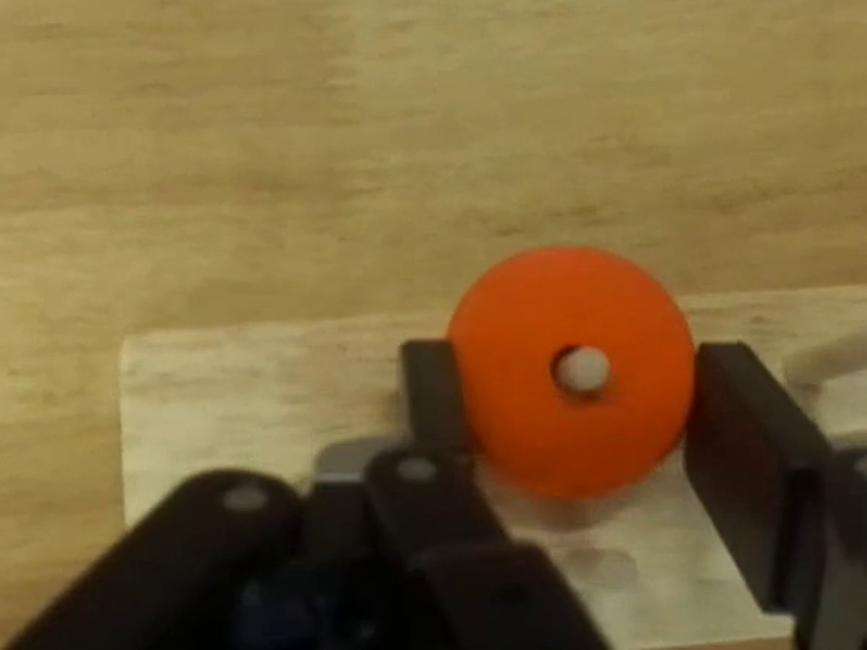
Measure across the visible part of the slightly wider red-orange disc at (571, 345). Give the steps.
True size ≈ 3.4 cm
Edge pixels: (548, 249), (606, 491)
Apparent size = sqrt((606 - 548)^2 + (491 - 249)^2) = 249 px
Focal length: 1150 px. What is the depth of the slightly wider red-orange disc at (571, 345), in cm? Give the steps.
Distance from the camera = focal length * true size / apparent size = 1150 * 3.4 / 249 = 15.7 cm
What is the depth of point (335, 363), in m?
0.171
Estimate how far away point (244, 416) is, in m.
0.169
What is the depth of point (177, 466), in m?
0.167
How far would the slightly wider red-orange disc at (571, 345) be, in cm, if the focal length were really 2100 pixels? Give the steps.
Distance from the camera = focal length * true size / apparent size = 2100 * 3.4 / 249 = 28.7 cm
